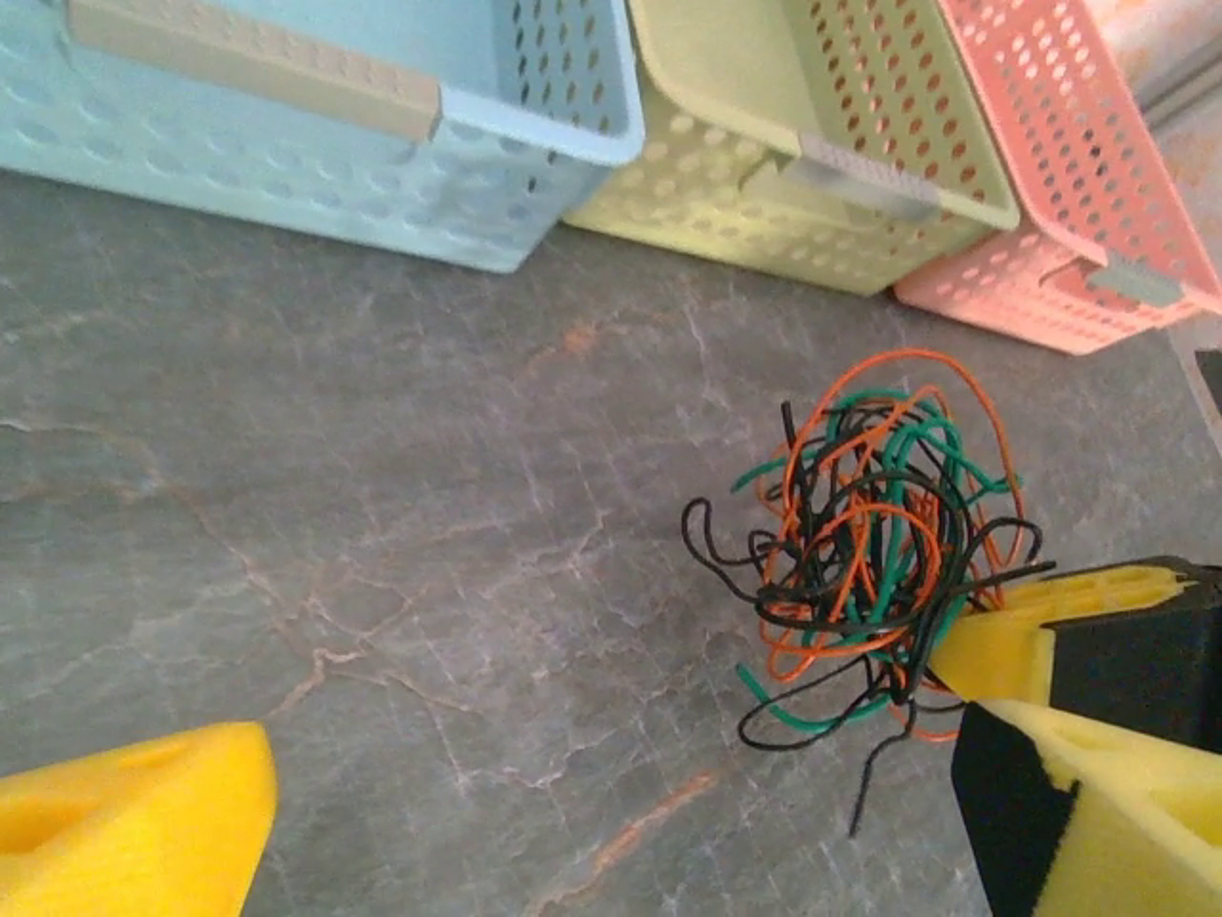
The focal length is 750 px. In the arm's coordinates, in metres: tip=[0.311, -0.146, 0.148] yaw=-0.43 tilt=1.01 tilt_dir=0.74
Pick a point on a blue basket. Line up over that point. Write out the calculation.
Blue basket: pixel (434, 128)
Spot straight below the gripper: (348, 778)
Offset right in the picture ≈ -0.017 m, after correcting for the viewing angle (in raw pixels, the point is right of the landing spot)
Offset up in the picture ≈ 0.153 m
Picture right, in the arm's axes = (cos(yaw), sin(yaw)) = (cos(-0.43), sin(-0.43)) = (0.909, -0.417)
Picture up, in the arm's axes = (-sin(yaw), cos(yaw)) = (0.417, 0.909)
Move = offset right · picture right + offset up · picture up = -0.017 · (0.909, -0.417) + 0.153 · (0.417, 0.909) = (0.048, 0.146) m
Goal = tip + move = (0.311, -0.146) + (0.048, 0.146) = (0.359, 0.000) m
Length of the move = √(0.048² + 0.146²) = 0.154 m
Lined up already (within 0.02 m)? 0.154 ≥ 0.02, so no
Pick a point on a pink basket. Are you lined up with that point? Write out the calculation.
Pink basket: pixel (1104, 262)
Spot straight below the gripper: (348, 778)
Offset right in the picture ≈ 0.310 m
Offset up in the picture ≈ 0.233 m
Picture right, in the arm's axes = (cos(yaw), sin(yaw)) = (cos(-0.43), sin(-0.43)) = (0.909, -0.417)
Picture up, in the arm's axes = (-sin(yaw), cos(yaw)) = (0.417, 0.909)
Move = offset right · picture right + offset up · picture up = 0.310 · (0.909, -0.417) + 0.233 · (0.417, 0.909) = (0.379, 0.083) m
Goal = tip + move = (0.311, -0.146) + (0.379, 0.083) = (0.690, -0.063) m
Length of the move = √(0.379² + 0.083²) = 0.388 m
Lined up (within 0.02 m)? 0.388 ≥ 0.02, so no
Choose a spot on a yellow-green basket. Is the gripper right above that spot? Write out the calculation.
Yellow-green basket: pixel (821, 151)
Spot straight below the gripper: (348, 778)
Offset right in the picture ≈ 0.118 m
Offset up in the picture ≈ 0.207 m
Picture right, in the arm's axes = (cos(yaw), sin(yaw)) = (cos(-0.43), sin(-0.43)) = (0.909, -0.417)
Picture up, in the arm's axes = (-sin(yaw), cos(yaw)) = (0.417, 0.909)
Move = offset right · picture right + offset up · picture up = 0.118 · (0.909, -0.417) + 0.207 · (0.417, 0.909) = (0.194, 0.139) m
Goal = tip + move = (0.311, -0.146) + (0.194, 0.139) = (0.505, -0.007) m
Length of the move = √(0.194² + 0.139²) = 0.239 m
Lined up (within 0.02 m)? 0.239 ≥ 0.02, so no
